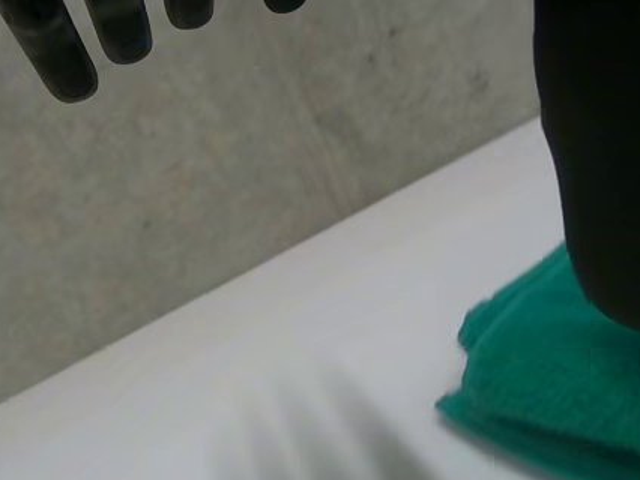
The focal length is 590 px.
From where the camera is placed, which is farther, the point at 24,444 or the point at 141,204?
the point at 141,204

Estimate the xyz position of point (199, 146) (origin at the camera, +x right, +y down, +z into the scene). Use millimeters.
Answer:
(-131, -102, 634)

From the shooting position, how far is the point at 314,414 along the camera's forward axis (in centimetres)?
35.8

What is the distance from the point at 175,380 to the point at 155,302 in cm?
17.9

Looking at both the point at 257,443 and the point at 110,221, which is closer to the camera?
the point at 257,443

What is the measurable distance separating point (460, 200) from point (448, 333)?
0.234 meters

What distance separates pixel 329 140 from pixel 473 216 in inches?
8.37

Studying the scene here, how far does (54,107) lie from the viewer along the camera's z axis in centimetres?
58.9

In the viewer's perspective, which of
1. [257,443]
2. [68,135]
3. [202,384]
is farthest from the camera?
[68,135]

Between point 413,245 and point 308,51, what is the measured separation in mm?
261

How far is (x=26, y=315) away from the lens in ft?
2.033

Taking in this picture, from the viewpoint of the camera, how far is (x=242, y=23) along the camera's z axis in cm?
62.2

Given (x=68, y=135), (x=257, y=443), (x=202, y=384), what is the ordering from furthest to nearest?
(x=68, y=135) > (x=202, y=384) > (x=257, y=443)

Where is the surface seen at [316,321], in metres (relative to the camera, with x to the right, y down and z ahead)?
(-0.003, 0.066, 0.476)

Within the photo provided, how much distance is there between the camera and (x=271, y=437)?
1.171ft

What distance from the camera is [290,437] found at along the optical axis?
0.348 m

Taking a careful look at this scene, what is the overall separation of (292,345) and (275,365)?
2.4 centimetres

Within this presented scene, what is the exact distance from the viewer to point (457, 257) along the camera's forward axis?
1.533 feet

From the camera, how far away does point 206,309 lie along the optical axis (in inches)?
24.24

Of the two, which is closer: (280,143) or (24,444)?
(24,444)

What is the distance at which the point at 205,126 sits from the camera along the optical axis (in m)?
0.632

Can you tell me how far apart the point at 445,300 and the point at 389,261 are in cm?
11.3

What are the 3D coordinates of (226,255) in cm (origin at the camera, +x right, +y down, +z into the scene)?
(-10.6, 1.8, 66.5)
